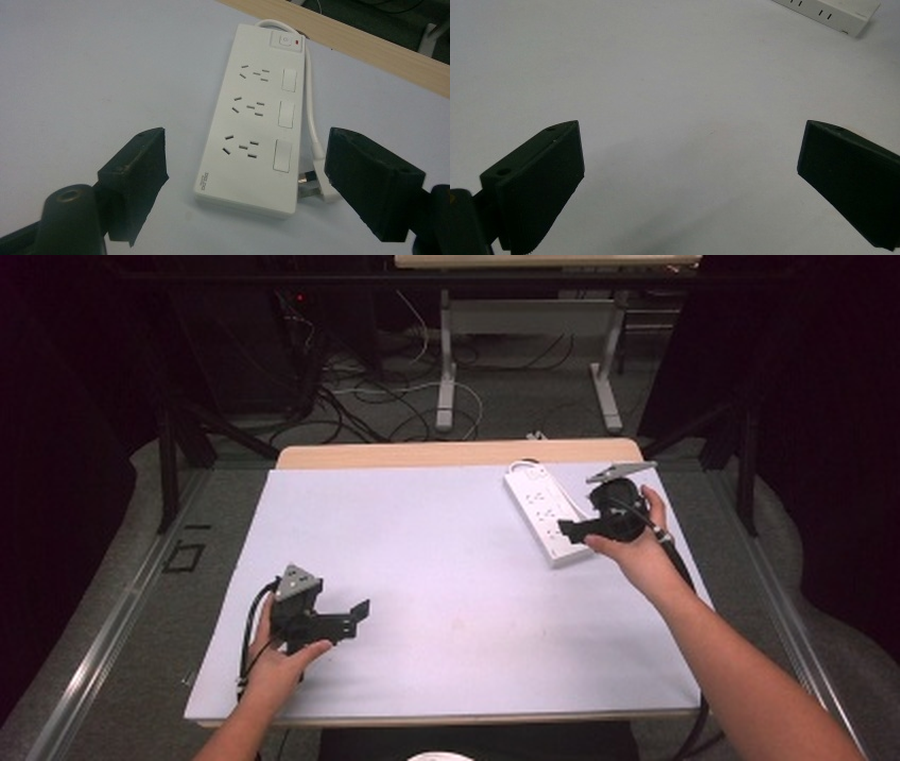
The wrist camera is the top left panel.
Which one is closer up, the spot at pixel (86, 165) or the spot at pixel (364, 79)?
The spot at pixel (86, 165)
Estimate how far from the lens the white power strip at (255, 116) is. Give it in cm. Roughly is fine.
22 centimeters
The spot at pixel (368, 86) — depth in cm? Roughly is fine.
28 centimeters
